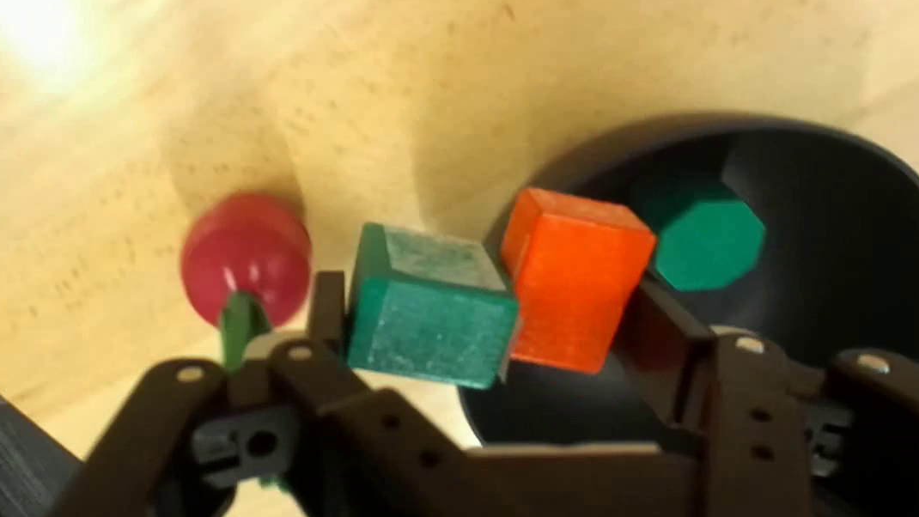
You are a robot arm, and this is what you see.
Edge to edge, the held green block seen at (x=434, y=325) spans 0.04 m.
Comparing the held green block seen at (x=434, y=325) with the radish, the nearer to the camera is the held green block.
Relative to the camera, the black bowl sits at a depth of 0.23 m.
